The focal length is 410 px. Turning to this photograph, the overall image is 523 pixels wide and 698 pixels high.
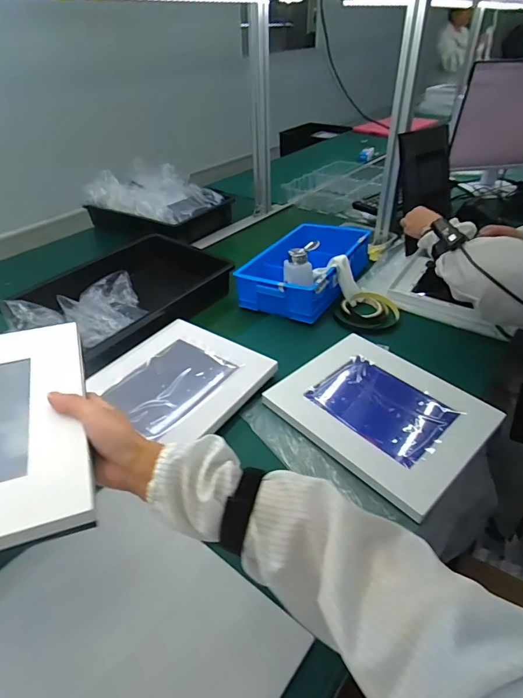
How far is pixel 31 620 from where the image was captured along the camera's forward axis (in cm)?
38.8

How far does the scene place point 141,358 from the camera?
0.76 meters

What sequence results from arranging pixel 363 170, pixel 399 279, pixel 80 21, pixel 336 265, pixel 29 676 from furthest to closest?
pixel 363 170, pixel 80 21, pixel 399 279, pixel 336 265, pixel 29 676

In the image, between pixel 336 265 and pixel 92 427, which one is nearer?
pixel 92 427

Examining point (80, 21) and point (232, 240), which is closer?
point (80, 21)

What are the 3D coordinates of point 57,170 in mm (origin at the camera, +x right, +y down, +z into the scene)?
(-705, -618, 1428)

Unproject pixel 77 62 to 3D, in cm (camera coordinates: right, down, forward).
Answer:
(-54.2, -84.2, 121.3)

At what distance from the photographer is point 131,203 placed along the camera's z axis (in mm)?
1171

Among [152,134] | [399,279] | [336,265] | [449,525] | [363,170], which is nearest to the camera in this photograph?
[449,525]

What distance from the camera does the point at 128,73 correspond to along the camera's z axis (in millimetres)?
1255

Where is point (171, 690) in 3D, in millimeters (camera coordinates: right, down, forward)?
(-88, 335, 404)

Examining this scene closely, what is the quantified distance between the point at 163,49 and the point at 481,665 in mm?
1518

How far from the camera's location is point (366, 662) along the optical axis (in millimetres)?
258

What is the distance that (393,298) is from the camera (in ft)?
2.92

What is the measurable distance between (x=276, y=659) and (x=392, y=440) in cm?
32.8

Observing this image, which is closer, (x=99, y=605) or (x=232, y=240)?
(x=99, y=605)

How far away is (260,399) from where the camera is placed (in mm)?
700

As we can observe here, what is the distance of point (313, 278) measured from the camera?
0.85m

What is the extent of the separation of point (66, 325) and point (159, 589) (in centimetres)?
31.9

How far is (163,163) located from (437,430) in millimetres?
1231

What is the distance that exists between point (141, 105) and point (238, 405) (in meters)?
1.15

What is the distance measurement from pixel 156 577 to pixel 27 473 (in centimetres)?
18.4

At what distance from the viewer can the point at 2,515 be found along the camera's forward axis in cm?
33.1
